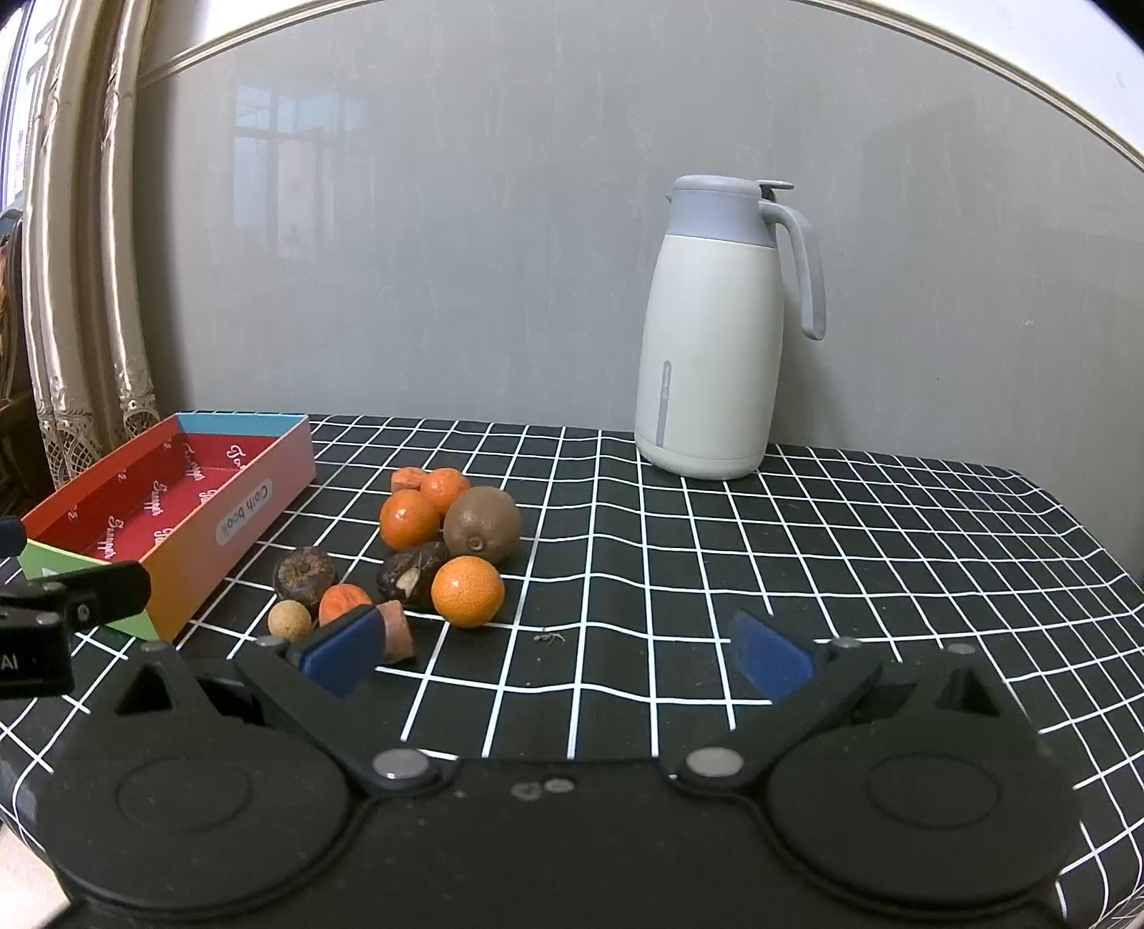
Between the claim that the orange seen at (466,588) is further left than the white thermos jug and the claim that the white thermos jug is further left than the orange seen at (466,588), which is correct, the second claim or the first claim?
A. the first claim
B. the second claim
-> A
Sliding the kiwi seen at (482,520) away from the white thermos jug? Push it left or right, as the camera sees it?
A. right
B. left
-> B
Would a student be correct in claiming the camera is closer to the orange seen at (466,588) than to the white thermos jug?
A. yes
B. no
-> A
If depth is the z coordinate along the optical axis, pointing away from the lens, is the depth of the white thermos jug lower than that of the orange seen at (466,588)?
A. yes
B. no
-> B
Drag the box seen at (180,501) horizontally toward the nearest side edge of the frame. Which of its sides is at the front, right or left?
A. right
B. left
-> B
